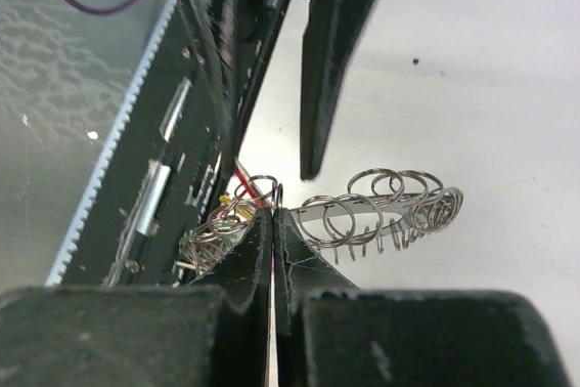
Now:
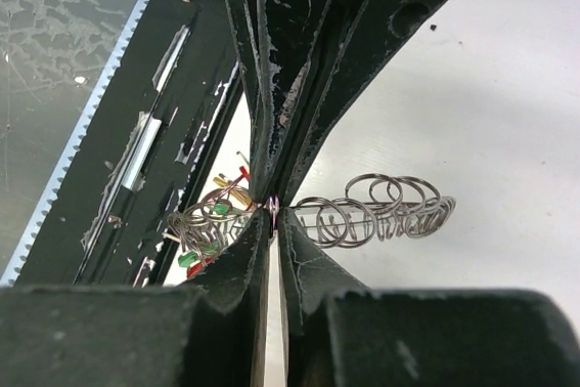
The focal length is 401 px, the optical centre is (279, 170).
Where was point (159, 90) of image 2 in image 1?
[166, 139]
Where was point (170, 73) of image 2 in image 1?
[175, 122]
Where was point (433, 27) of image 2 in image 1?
[415, 61]
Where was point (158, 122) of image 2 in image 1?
[167, 168]
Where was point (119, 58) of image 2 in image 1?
[128, 113]
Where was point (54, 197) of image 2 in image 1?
[74, 247]
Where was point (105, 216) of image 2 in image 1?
[123, 261]
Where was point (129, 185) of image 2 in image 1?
[143, 231]
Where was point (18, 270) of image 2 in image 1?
hidden
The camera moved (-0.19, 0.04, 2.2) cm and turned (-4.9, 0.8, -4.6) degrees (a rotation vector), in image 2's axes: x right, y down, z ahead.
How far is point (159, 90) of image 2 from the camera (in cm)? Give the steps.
Match in image 1: (166, 139)
Lens distortion: small
With the camera's turn undone = (166, 139) rotated by (4.9, -0.8, 4.6) degrees = (163, 95)
Disparity in y = 95 − 90 = 5 px, too small to triangulate
Depth ≈ 37.9 cm
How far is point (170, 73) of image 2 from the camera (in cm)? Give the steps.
Match in image 1: (175, 122)
Lens distortion: small
With the camera's turn undone = (175, 122) rotated by (4.9, -0.8, 4.6) degrees = (173, 78)
Disparity in y = 78 − 73 = 5 px, too small to triangulate
Depth ≈ 38.2 cm
